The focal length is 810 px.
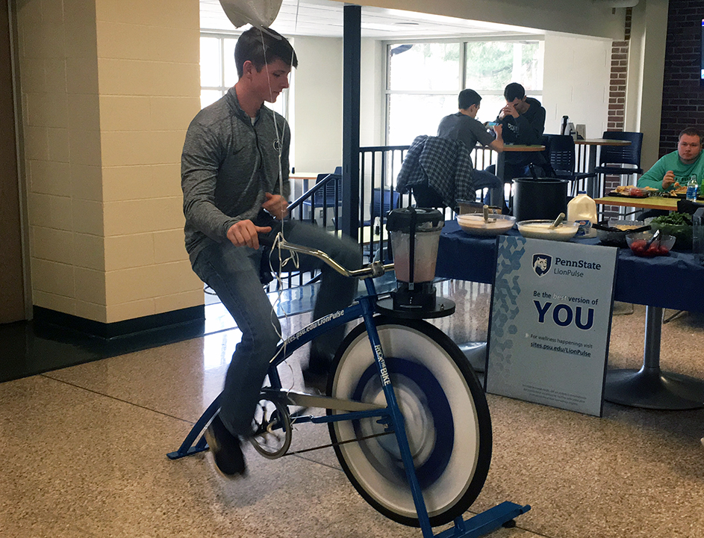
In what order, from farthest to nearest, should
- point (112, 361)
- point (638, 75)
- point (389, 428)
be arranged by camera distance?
1. point (638, 75)
2. point (112, 361)
3. point (389, 428)

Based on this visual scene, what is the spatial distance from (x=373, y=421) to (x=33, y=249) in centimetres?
326

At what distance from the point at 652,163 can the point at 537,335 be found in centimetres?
749

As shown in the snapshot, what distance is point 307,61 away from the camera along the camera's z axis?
13930 mm

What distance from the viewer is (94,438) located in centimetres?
319

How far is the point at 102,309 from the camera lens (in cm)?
451

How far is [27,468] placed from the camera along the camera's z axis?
2.93m

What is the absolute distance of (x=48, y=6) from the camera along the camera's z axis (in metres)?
4.55

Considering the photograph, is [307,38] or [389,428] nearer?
[389,428]

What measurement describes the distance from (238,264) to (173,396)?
140 cm

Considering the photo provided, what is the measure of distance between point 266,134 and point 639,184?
410 centimetres

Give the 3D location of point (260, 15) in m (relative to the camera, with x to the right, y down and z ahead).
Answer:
(-0.25, -0.68, 2.18)

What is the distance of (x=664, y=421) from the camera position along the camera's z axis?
3.42 m

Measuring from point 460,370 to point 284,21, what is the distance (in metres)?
10.7

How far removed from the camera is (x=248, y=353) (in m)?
2.49

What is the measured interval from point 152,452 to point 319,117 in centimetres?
1166

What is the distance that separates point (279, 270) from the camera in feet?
8.04

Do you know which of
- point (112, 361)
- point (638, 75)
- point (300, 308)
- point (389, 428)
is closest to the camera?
point (389, 428)

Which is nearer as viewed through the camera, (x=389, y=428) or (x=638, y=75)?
(x=389, y=428)

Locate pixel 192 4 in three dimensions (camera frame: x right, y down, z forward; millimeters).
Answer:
(-925, -1540, 4695)

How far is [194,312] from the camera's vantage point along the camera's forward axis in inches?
194

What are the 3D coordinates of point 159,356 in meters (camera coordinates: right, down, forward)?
(-1.02, 0.46, 4.29)

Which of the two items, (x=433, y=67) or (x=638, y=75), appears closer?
(x=638, y=75)
